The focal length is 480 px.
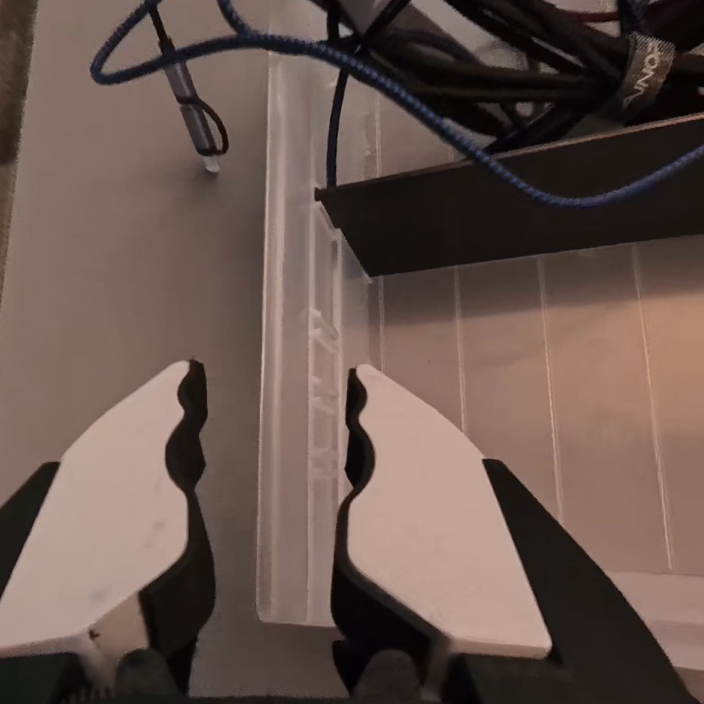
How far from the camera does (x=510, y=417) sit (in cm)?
21.6

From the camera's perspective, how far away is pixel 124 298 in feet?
0.911

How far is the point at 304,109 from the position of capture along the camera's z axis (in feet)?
0.590

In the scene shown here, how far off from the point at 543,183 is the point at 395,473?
12.7 centimetres

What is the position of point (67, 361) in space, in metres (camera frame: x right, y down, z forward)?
(-0.176, 0.006, 0.275)

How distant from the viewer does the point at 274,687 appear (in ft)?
0.669

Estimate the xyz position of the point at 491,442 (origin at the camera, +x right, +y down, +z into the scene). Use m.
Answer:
(0.058, 0.040, 0.215)

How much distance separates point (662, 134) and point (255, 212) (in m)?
0.181

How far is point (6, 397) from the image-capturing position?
279mm

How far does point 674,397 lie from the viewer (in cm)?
20.8

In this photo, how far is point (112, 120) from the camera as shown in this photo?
31.4 cm

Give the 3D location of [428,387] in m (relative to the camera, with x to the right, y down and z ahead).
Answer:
(0.033, 0.018, 0.226)

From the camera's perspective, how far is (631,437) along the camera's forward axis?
20.6 cm

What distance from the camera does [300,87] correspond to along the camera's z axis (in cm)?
17.8
